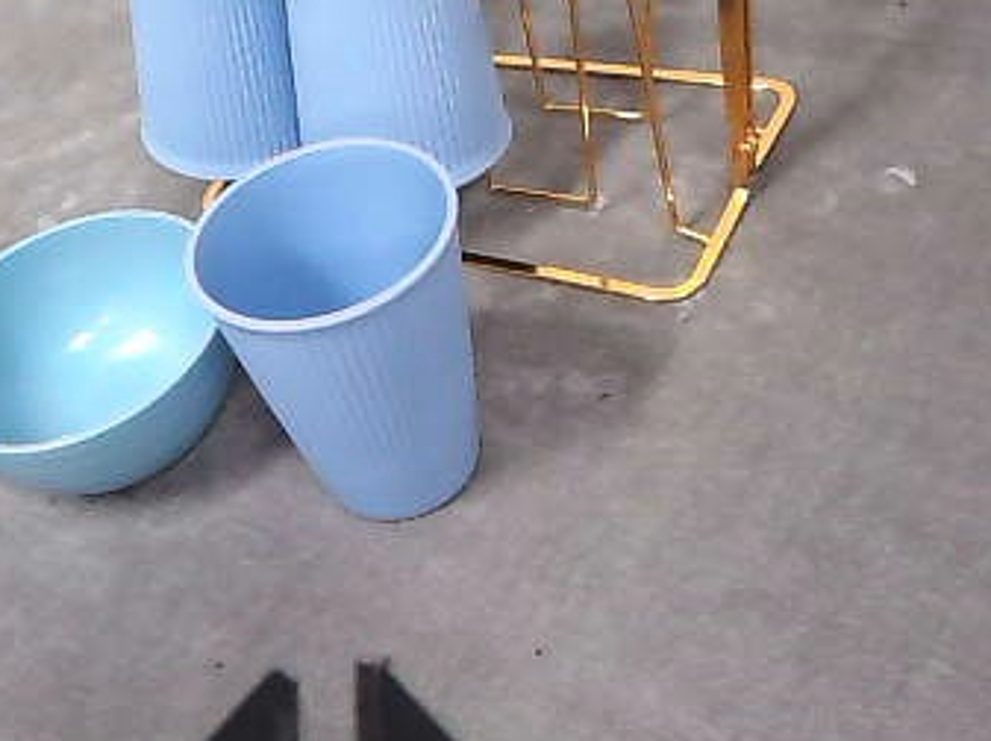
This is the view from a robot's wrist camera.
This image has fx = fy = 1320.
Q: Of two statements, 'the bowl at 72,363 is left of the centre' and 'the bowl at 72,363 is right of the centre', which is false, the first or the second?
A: the second
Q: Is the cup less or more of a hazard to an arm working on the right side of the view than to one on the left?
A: less
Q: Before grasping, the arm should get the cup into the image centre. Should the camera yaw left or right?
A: left
